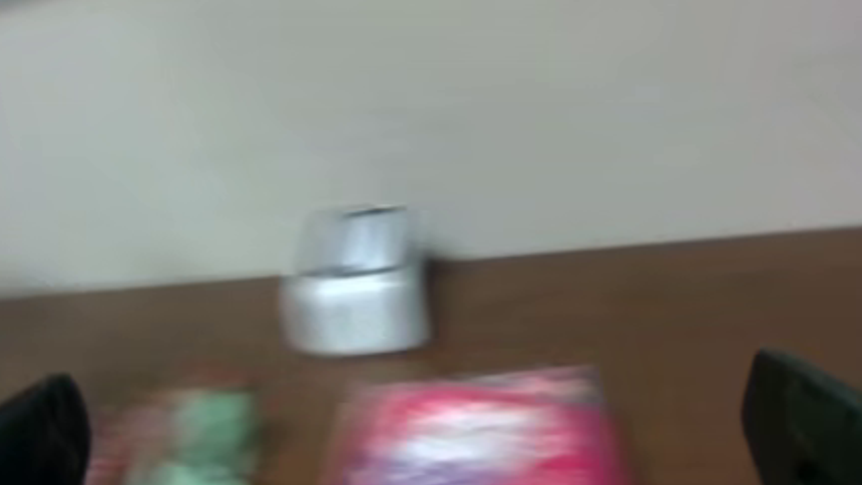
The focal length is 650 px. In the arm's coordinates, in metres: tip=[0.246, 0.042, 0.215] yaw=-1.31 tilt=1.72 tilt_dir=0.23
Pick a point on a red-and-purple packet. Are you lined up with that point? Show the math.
Red-and-purple packet: pixel (480, 457)
Where the gripper would land, going straight down: below the image
Error right in the image ≈ 0.004 m
Error up in the image ≈ 0.178 m
Image right, in the arm's axes = (cos(yaw), sin(yaw)) = (cos(-1.31), sin(-1.31)) = (0.258, -0.966)
Image up, in the arm's axes = (-sin(yaw), cos(yaw)) = (0.966, 0.258)
Move = error right · image right + error up · image up = 0.004 · (0.258, -0.966) + 0.178 · (0.966, 0.258) = (0.173, 0.042) m
New position = tip + move = (0.246, 0.042) + (0.173, 0.042) = (0.419, 0.084) m
Length of the move = √(0.173² + 0.042²) = 0.178 m
Lined up (within 0.02 m)? 0.178 ≥ 0.02, so no
